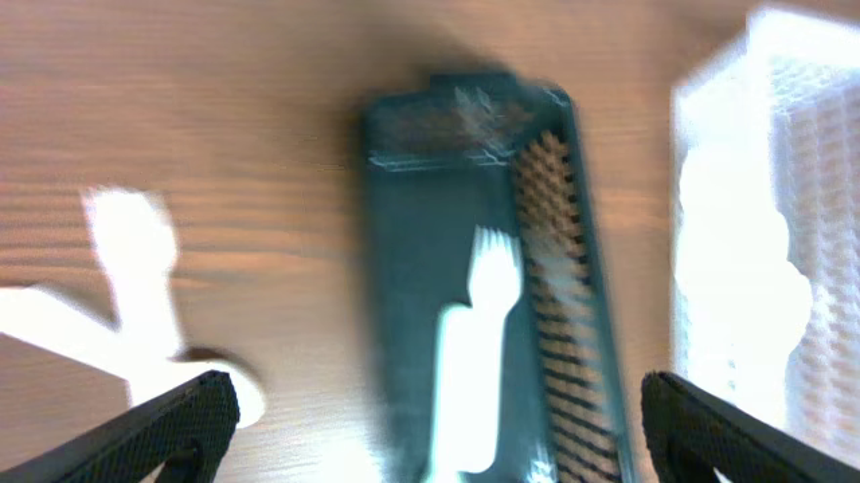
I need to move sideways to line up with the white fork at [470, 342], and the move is 27 mm to the right.
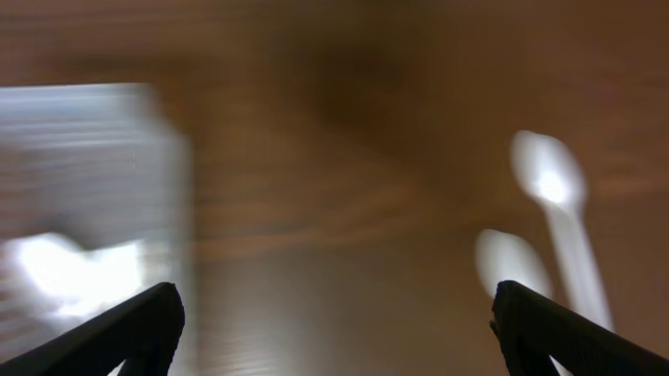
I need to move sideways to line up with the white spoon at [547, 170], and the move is 180 mm to the right.
